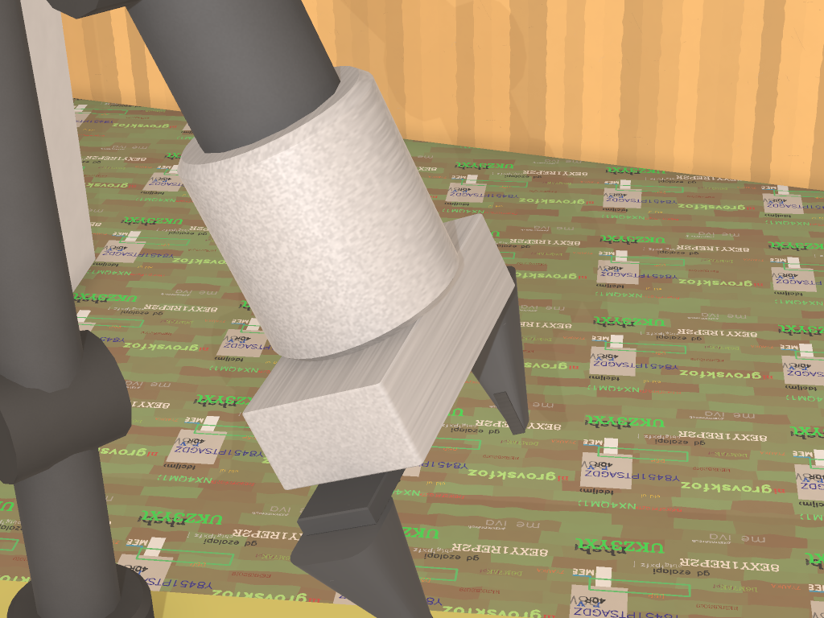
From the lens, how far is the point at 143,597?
2.763 ft

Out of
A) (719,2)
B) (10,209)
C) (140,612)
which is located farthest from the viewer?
(719,2)

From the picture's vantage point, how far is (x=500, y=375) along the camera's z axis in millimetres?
539

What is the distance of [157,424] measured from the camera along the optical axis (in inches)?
93.37

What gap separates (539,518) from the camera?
7.039 feet

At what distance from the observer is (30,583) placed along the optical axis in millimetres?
854

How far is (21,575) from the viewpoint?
207.0 cm

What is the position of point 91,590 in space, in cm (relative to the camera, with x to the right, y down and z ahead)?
(-16.4, 14.4, 81.5)

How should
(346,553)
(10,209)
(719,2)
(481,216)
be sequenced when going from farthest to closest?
(719,2)
(10,209)
(481,216)
(346,553)

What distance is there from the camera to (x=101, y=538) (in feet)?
2.65

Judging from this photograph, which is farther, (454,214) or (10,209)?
(454,214)

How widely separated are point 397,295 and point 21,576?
1.73 metres

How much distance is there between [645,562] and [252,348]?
0.79 m

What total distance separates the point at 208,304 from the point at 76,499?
191.1 cm

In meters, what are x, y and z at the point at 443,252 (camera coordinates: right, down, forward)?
(0.009, -0.016, 0.460)

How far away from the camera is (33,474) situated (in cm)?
76.6

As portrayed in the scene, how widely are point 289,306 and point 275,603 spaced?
47.3 centimetres

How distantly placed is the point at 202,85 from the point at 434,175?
2694mm

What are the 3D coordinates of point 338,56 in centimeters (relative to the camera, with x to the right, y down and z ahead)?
(-15.0, -51.3, 323.7)

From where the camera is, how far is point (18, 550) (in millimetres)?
2117

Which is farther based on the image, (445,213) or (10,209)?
(445,213)

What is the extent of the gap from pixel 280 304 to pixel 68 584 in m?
0.41
